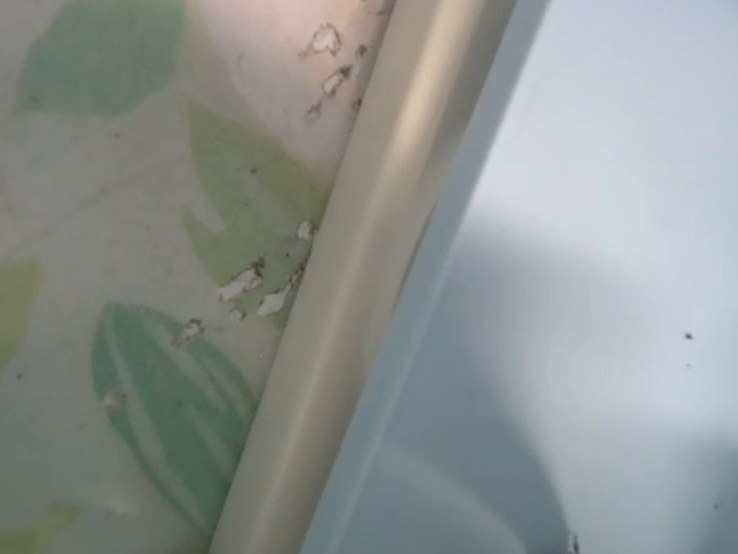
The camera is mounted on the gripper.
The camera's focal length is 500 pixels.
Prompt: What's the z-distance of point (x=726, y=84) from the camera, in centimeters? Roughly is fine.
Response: 9 cm

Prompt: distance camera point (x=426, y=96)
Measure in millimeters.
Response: 79 mm

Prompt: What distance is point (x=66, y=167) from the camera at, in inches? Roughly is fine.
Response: 3 in

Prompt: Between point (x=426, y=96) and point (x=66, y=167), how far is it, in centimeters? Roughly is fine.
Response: 6 cm

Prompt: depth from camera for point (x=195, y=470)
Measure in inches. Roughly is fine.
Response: 4 in

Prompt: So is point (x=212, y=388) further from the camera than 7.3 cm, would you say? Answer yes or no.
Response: yes

